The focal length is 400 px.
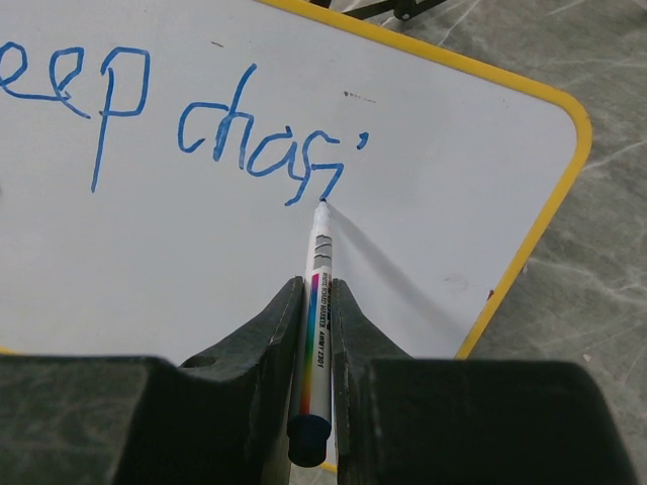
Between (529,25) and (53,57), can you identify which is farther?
(529,25)

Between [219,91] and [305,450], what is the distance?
165 mm

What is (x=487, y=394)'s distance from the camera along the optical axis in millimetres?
33

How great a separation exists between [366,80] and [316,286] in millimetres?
101

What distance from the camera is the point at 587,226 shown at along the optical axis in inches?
12.52

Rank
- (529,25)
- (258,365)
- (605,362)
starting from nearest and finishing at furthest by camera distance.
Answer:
(258,365), (605,362), (529,25)

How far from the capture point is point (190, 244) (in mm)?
228

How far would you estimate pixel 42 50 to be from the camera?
7.72 inches

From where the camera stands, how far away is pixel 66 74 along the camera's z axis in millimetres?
199

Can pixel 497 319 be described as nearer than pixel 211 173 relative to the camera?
No

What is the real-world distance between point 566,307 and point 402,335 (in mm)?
156

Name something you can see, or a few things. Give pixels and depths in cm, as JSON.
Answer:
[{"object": "white marker", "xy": [316, 304], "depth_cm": 12.7}]

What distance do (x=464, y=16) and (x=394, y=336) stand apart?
32.5 centimetres

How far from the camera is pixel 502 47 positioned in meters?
0.37

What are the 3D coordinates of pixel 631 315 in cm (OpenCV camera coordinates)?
(22.7, 5.6, 29.7)

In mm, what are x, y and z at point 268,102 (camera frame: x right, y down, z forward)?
(-30, -66, 190)

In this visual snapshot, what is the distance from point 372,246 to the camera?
21.1 centimetres

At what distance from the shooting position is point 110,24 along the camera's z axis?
0.19 metres
